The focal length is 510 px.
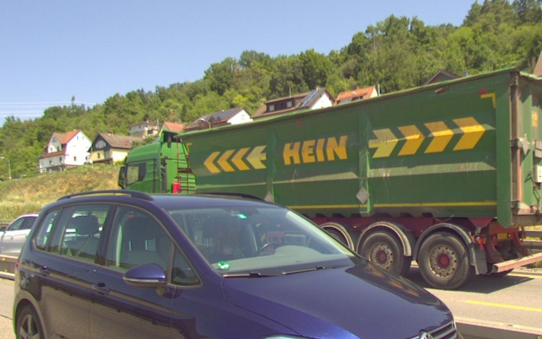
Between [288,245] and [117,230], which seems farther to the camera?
[288,245]

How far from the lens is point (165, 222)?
5.13 metres

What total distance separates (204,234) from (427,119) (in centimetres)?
571

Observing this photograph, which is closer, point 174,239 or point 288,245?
point 288,245

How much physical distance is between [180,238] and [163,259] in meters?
1.01

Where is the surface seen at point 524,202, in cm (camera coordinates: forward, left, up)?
(806, -417, -53)

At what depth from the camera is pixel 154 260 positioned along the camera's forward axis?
5864mm

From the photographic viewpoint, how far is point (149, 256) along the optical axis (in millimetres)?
5921

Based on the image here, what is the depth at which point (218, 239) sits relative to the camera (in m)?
5.37

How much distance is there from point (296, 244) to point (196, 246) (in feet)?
3.79

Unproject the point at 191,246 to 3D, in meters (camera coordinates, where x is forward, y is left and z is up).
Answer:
(5.17, 0.78, -0.76)

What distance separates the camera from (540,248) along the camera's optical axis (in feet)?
27.0

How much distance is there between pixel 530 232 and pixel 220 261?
18.7 feet

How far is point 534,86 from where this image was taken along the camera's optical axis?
26.4 ft

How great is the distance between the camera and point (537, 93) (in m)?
7.66

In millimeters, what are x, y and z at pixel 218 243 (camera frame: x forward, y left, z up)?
(5389, 532, -758)

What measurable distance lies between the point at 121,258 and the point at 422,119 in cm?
655

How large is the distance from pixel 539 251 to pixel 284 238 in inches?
229

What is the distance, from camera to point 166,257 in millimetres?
6037

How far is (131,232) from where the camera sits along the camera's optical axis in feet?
12.5

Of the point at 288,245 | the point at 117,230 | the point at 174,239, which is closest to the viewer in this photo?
the point at 117,230

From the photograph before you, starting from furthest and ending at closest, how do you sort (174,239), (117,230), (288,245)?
(174,239) > (288,245) > (117,230)
